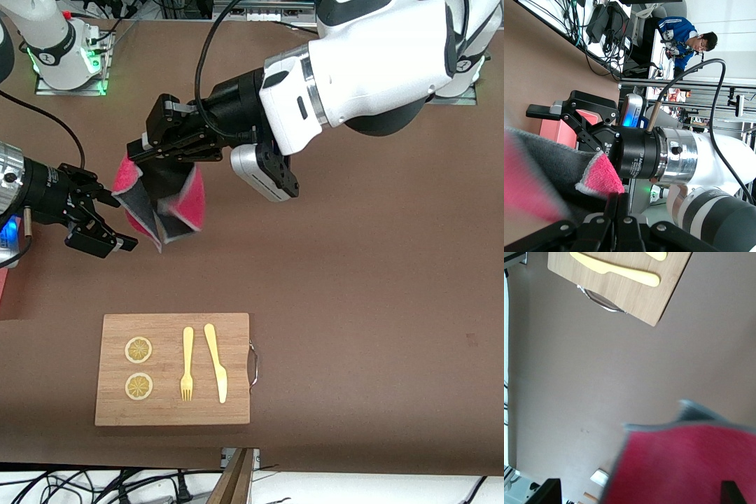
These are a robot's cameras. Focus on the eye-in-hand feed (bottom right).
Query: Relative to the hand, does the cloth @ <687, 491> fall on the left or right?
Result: Looks like right.
